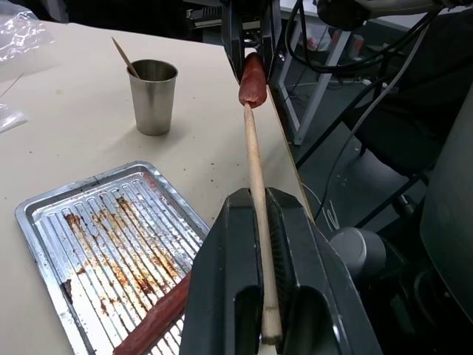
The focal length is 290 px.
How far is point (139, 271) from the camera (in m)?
0.252
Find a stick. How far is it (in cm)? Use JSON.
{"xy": [271, 330], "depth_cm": 6.3}
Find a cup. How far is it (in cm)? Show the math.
Location: (151, 90)
Endpoints: (143, 133), (154, 59)
Size in pixels = √((154 − 143)² + (133 − 59)²) = 75 px
True size ≈ 10.1 cm
Distance = focal length × true size ÷ size in pixels = 290 × 10.1 ÷ 75 = 39.1 cm
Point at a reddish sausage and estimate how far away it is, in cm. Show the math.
Location: (150, 330)
Endpoints: (149, 311), (168, 328)
Size in pixels = √((168 − 149)² + (328 − 311)²) = 25 px
True size ≈ 1.9 cm
Distance = focal length × true size ÷ size in pixels = 290 × 1.9 ÷ 25 = 22.0 cm
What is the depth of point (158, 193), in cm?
32.0
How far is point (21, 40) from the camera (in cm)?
46.0
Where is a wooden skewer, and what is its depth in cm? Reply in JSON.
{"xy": [131, 69], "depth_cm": 36.9}
